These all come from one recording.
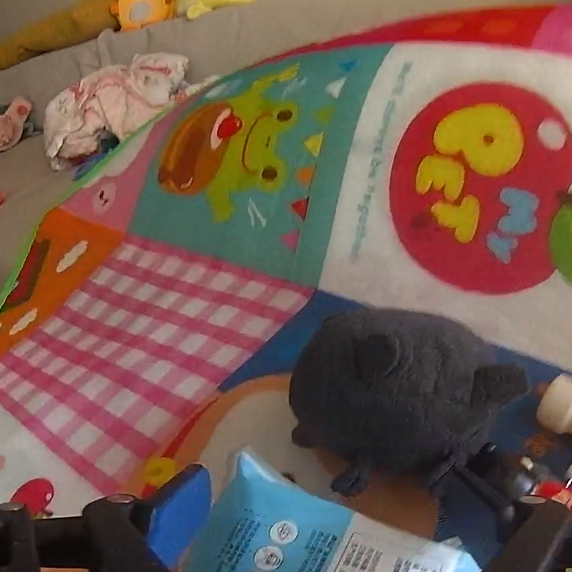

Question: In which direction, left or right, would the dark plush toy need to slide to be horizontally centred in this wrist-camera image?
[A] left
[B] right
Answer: A

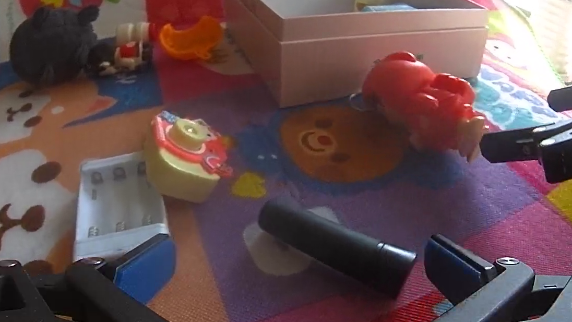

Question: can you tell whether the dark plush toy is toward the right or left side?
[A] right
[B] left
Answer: B

